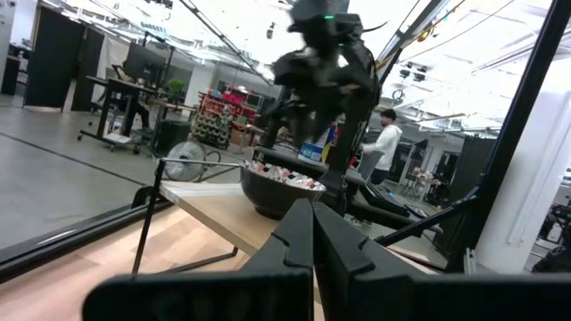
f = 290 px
The bowl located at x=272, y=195 within 60 cm of the fingers' ends?
(a) No
(b) Yes
b
